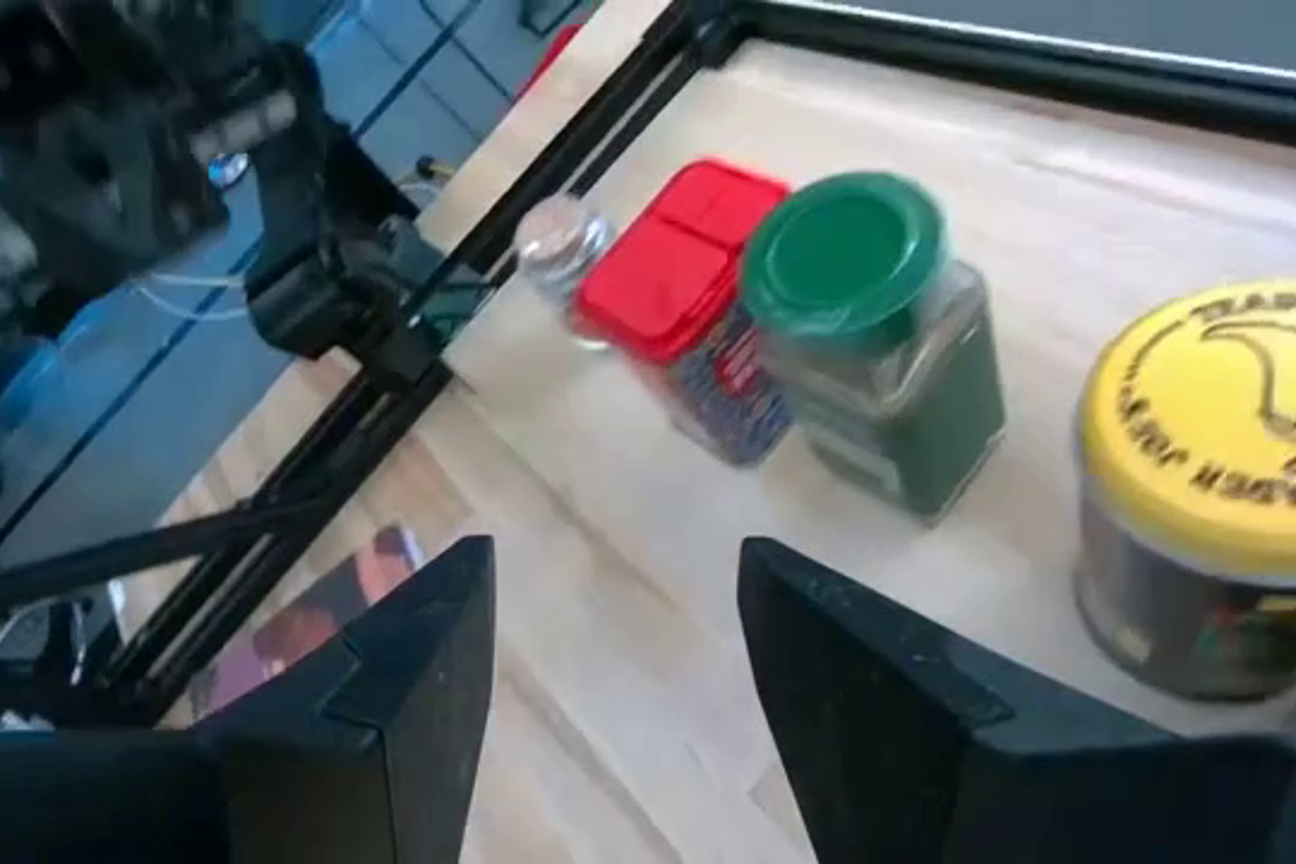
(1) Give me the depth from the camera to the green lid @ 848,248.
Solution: Around 17.9 cm
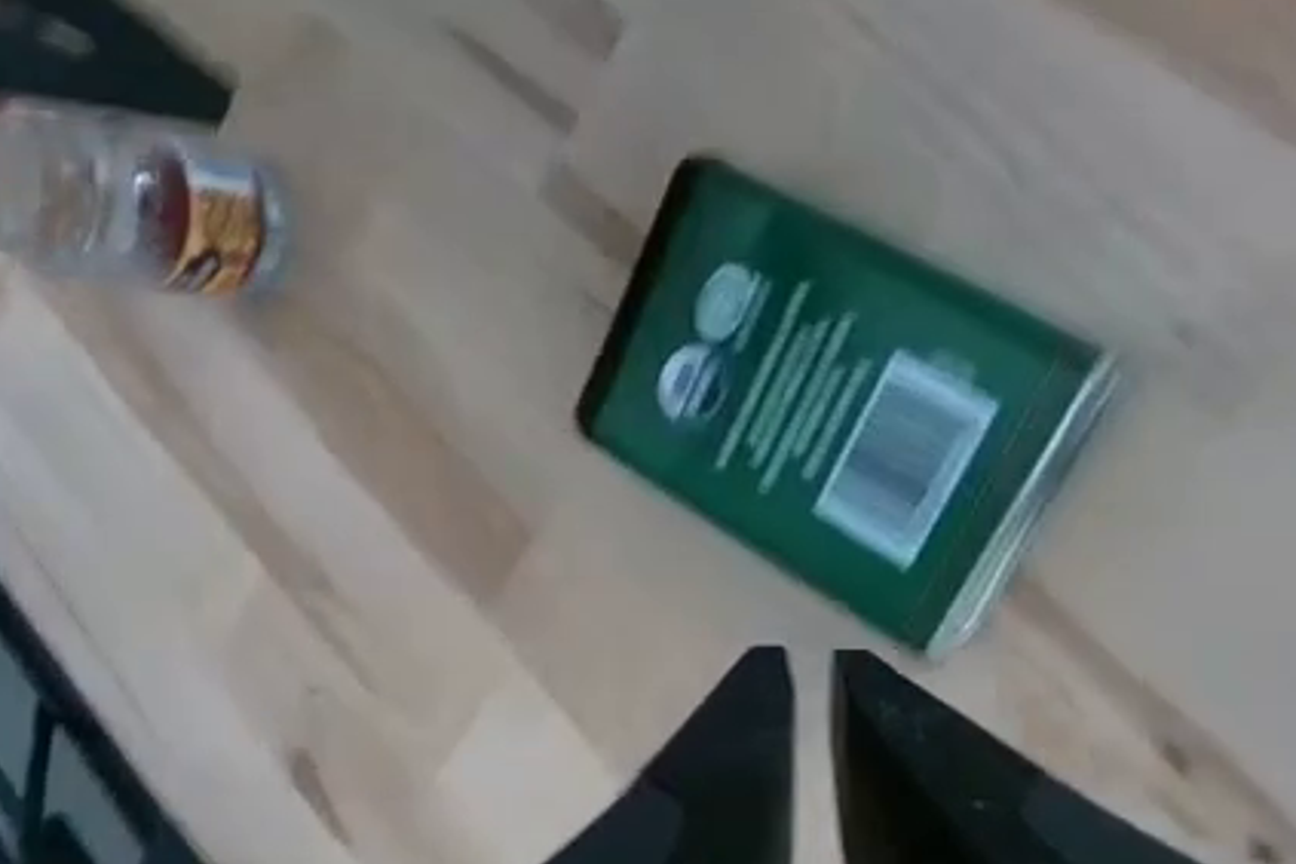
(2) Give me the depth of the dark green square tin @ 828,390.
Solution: Around 16.3 cm
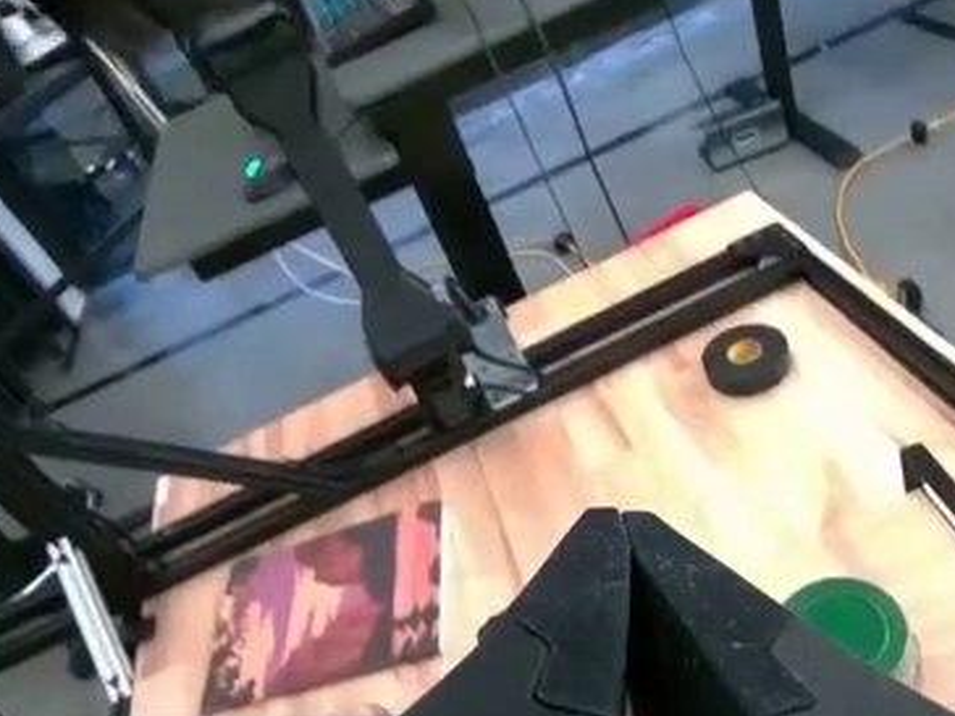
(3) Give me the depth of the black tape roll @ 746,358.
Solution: Around 76.5 cm
